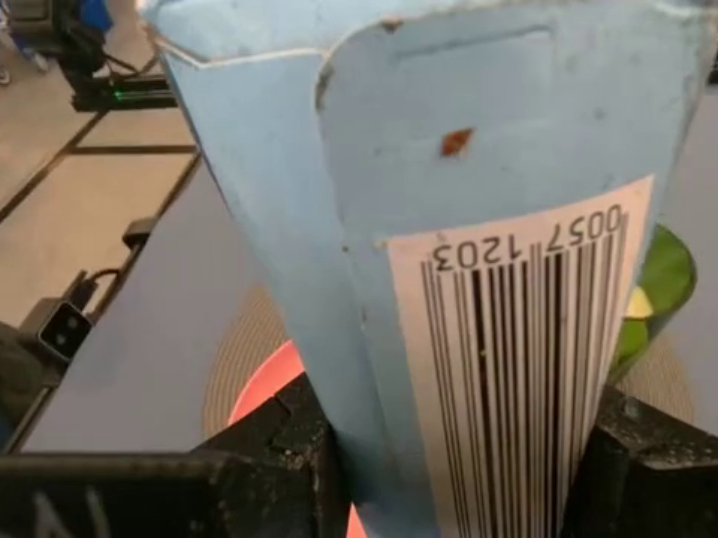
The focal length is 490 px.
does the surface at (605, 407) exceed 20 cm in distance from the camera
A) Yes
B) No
B
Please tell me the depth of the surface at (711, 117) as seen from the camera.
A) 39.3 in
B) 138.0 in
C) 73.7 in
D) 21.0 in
D
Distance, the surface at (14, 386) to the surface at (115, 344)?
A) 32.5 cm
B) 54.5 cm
A
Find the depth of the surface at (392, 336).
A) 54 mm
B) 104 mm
A
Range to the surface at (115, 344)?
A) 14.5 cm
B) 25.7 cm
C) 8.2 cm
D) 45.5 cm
D
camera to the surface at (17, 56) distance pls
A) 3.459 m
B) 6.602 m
A
